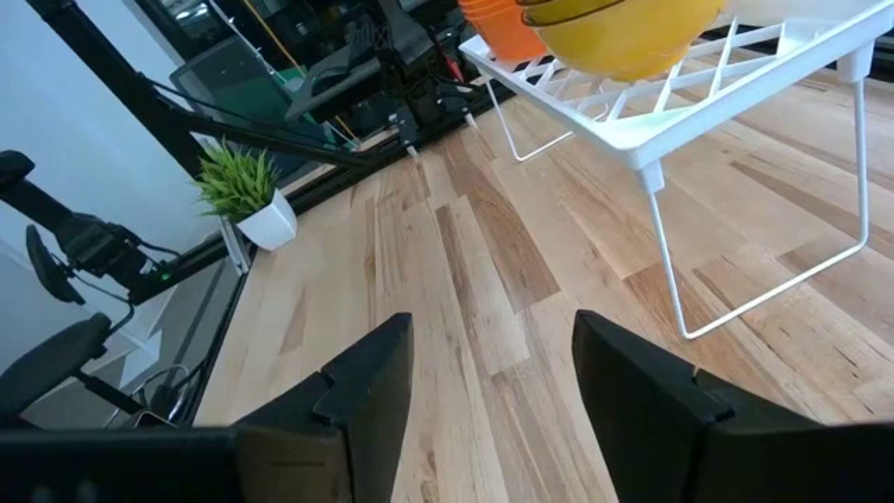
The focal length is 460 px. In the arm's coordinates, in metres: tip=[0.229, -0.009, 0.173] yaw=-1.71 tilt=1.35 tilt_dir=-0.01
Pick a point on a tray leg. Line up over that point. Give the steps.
Tray leg: at (650, 173)
Going straight down, the gripper lands: below the image
Offset right in the image ≈ 0.064 m
Offset up in the image ≈ 0.119 m
Image right, in the arm's axes = (cos(yaw), sin(yaw)) = (cos(-1.71), sin(-1.71)) = (-0.139, -0.990)
Image up, in the arm's axes = (-sin(yaw), cos(yaw)) = (0.990, -0.139)
Move = offset right × image right + offset up × image up = 0.064 × (-0.139, -0.990) + 0.119 × (0.990, -0.139) = (0.109, -0.080) m
Target = tip + move = (0.229, -0.009) + (0.109, -0.080) = (0.338, -0.089) m
Length of the move = √(0.109² + (-0.080)²) = 0.135 m
Lined up already (within 0.02 m)? 0.135 ≥ 0.02, so no
